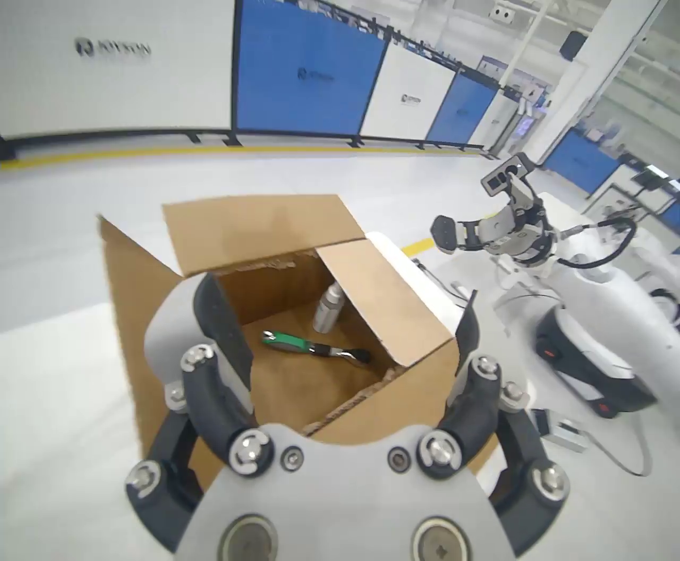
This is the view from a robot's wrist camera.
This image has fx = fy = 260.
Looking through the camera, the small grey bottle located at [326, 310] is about 17in away.
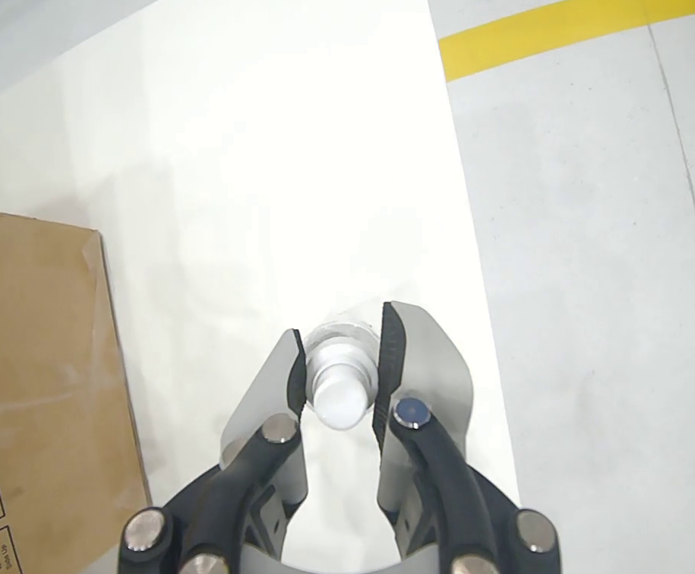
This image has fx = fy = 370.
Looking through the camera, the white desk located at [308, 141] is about 10in away.
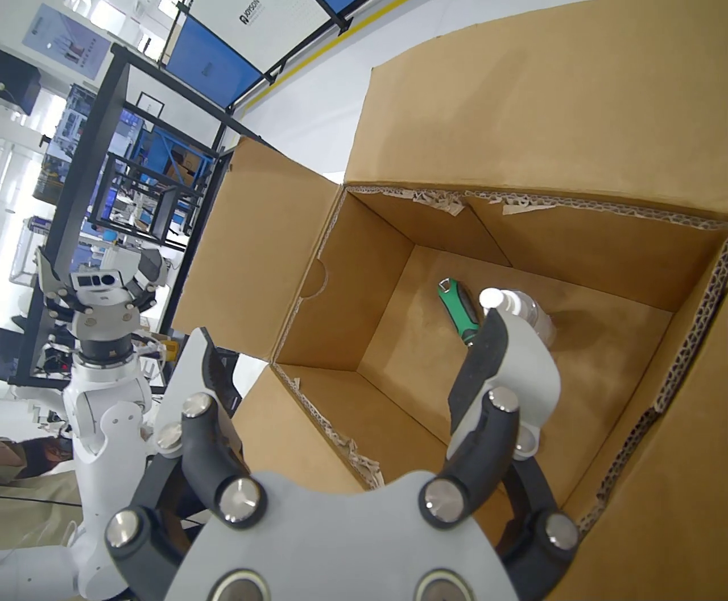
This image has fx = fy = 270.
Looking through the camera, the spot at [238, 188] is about 11in away.
